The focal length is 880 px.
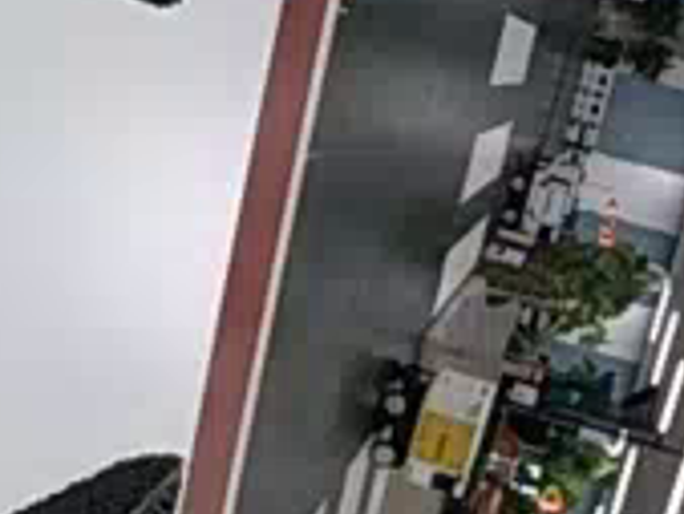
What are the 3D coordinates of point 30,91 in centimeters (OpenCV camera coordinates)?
(-11.1, -6.1, 35.0)

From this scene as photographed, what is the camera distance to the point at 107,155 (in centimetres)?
40.7

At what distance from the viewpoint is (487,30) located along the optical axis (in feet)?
18.851

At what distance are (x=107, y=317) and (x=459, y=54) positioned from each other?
16.203 ft

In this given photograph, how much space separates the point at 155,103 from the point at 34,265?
9.6cm

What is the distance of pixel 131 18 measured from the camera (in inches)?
15.54

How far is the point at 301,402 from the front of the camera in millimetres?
4102

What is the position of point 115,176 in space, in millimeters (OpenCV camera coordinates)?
(-97, -36, 419)

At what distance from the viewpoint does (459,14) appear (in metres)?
4.872

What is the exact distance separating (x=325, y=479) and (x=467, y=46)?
8.773ft

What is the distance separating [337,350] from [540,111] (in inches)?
245.34

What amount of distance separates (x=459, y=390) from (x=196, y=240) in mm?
5345

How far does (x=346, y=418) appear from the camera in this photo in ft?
16.335

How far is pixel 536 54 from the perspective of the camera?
8.369m

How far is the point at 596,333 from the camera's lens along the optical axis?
347.34 inches

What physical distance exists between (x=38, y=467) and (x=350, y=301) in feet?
13.133

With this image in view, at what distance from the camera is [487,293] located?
8.584 m

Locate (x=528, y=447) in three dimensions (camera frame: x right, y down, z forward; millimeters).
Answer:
(2896, 2959, 13405)
